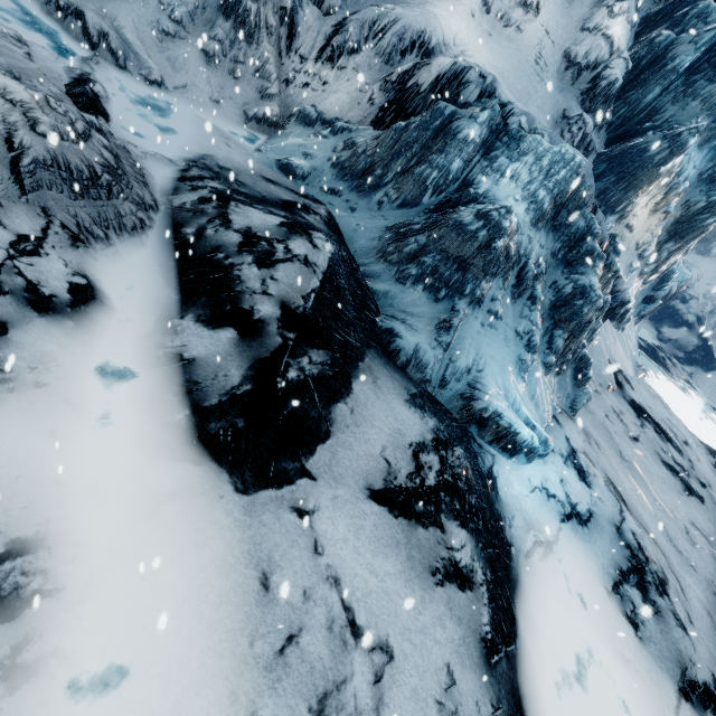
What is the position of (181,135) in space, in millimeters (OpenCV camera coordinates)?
(-4353, -5486, 8844)

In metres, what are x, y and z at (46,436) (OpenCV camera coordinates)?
(-3.36, 0.85, 3.86)

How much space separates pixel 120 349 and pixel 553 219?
11.7 m

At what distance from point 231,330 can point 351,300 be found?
2.66m

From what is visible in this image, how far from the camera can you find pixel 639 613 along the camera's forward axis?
7.87m

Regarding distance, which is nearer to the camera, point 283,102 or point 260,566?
point 260,566

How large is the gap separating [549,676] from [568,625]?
1252 mm

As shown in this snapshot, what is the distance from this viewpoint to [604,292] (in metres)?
14.0

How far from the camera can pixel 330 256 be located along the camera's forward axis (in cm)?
695

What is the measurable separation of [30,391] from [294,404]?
9.76 feet

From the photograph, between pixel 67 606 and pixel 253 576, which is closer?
pixel 67 606

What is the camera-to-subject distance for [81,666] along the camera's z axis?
314 cm

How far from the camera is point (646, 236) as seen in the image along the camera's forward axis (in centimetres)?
2150

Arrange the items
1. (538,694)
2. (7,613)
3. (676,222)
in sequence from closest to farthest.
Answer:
(7,613)
(538,694)
(676,222)

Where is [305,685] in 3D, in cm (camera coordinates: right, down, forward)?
(-53, 333, 365)

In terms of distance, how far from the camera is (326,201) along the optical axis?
1046 centimetres

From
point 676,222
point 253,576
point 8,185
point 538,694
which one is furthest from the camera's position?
point 676,222

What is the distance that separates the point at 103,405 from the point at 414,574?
462 centimetres

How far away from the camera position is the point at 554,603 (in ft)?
22.5

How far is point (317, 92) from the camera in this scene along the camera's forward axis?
11.9 meters

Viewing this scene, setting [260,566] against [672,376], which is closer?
[260,566]

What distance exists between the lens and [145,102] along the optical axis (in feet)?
29.5

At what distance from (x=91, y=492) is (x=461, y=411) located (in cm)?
680
